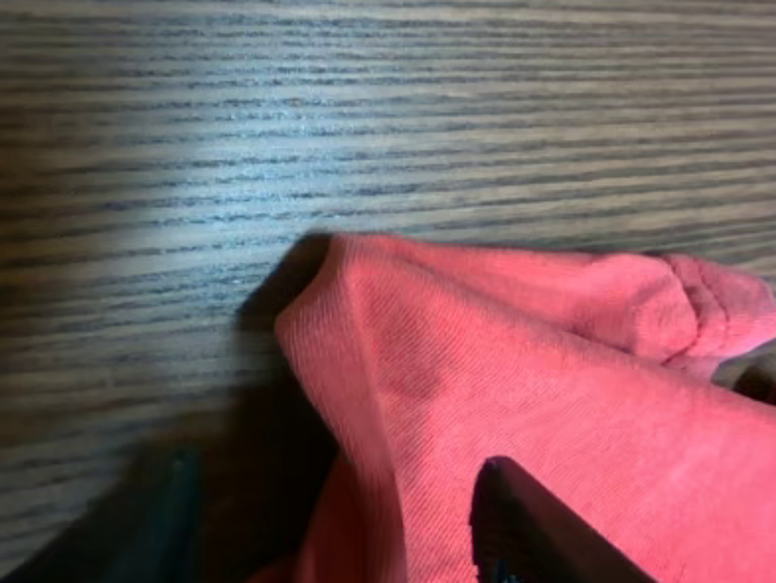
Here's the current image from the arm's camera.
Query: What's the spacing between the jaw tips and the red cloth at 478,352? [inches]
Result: 1.3
